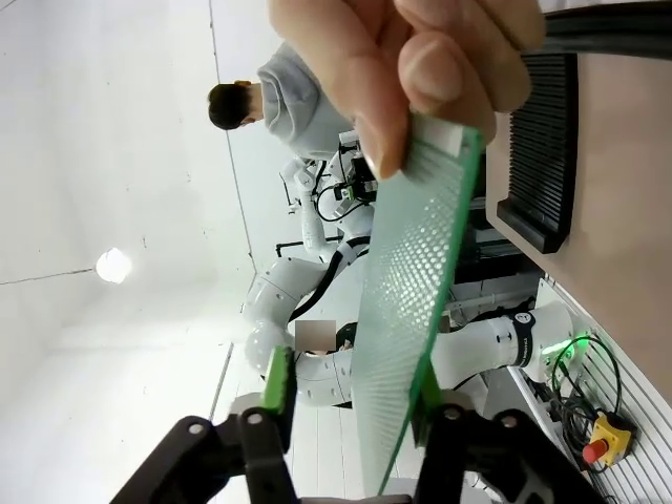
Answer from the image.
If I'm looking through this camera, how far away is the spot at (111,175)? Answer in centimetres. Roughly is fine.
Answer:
about 462 centimetres
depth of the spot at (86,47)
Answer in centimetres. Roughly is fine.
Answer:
about 369 centimetres
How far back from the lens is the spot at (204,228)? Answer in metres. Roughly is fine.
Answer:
about 5.23 metres
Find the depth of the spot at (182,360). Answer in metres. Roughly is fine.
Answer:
about 4.05 metres
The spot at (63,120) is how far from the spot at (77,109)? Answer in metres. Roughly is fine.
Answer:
about 0.28 metres
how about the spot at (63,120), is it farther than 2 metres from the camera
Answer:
yes
